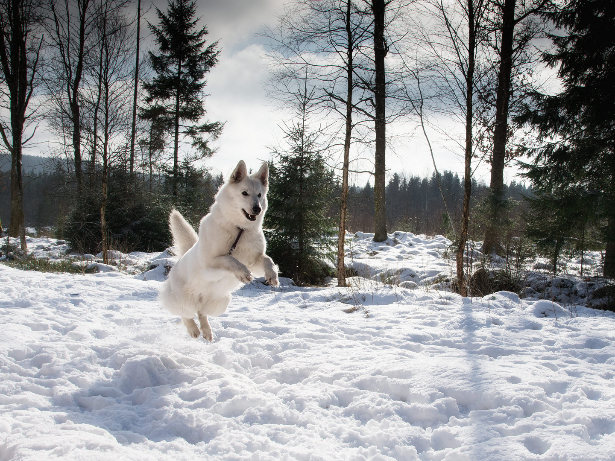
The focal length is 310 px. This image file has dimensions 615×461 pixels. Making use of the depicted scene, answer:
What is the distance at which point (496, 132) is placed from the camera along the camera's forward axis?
774 centimetres

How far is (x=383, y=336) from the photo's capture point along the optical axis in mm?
3849

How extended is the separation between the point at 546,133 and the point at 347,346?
9.41m

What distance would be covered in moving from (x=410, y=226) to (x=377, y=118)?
557 inches

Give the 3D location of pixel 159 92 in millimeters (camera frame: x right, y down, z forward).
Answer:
(-7306, -6844, 15469)

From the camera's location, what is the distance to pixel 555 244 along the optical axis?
849 cm

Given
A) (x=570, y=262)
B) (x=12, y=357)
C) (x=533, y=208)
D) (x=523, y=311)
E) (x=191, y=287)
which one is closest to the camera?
(x=12, y=357)

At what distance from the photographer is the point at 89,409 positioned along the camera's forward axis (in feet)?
7.33

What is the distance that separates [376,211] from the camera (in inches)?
528

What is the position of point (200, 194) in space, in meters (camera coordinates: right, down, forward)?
(-4.92, -1.66, 14.30)

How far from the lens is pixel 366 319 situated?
4605mm

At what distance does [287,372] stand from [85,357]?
1.86m

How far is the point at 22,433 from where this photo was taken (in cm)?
177

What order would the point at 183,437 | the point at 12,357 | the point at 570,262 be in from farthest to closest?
the point at 570,262, the point at 12,357, the point at 183,437

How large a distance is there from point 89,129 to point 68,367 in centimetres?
817

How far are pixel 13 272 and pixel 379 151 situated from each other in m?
12.4

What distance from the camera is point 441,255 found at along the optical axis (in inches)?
417

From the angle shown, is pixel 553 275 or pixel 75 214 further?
pixel 75 214

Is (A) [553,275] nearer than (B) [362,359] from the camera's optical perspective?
No

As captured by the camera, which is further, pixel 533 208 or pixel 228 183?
pixel 533 208

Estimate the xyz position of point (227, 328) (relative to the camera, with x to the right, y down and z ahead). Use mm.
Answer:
(-1060, 1302, 4131)

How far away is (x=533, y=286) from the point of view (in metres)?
7.96

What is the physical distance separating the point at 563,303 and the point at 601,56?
678cm
